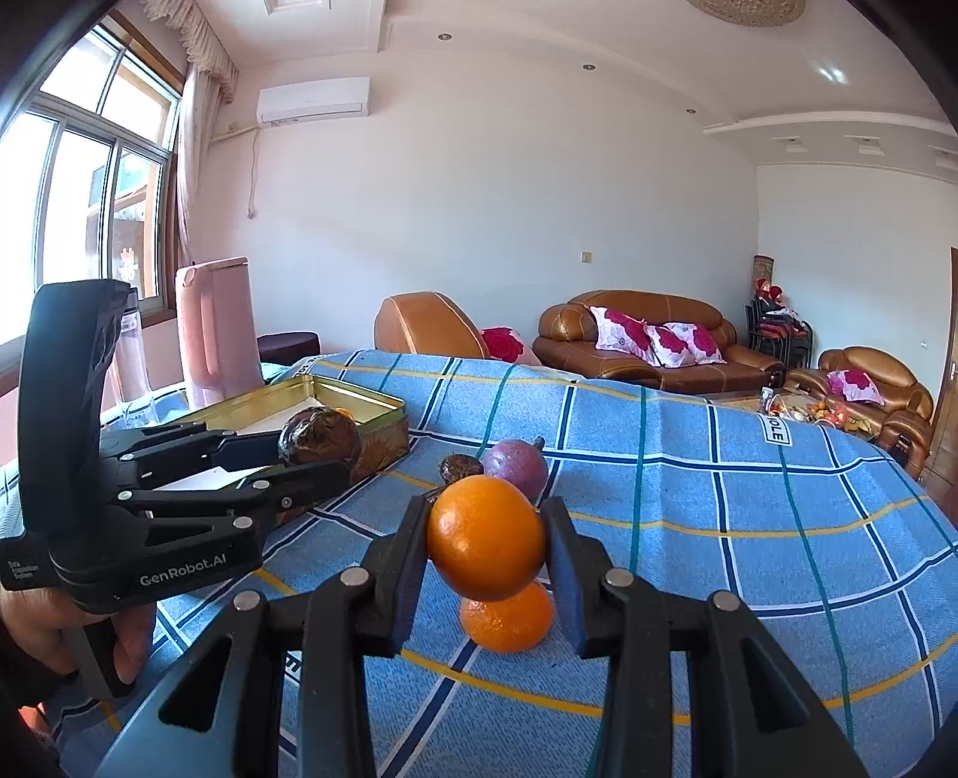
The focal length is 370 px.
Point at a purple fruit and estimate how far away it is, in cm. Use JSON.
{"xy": [517, 463], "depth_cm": 27.7}
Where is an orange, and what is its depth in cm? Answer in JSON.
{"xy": [484, 530], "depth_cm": 9.5}
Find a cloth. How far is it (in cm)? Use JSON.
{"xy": [633, 476], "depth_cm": 30.8}
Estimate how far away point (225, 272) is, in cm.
39.0
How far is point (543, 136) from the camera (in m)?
2.23
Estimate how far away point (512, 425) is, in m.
0.38
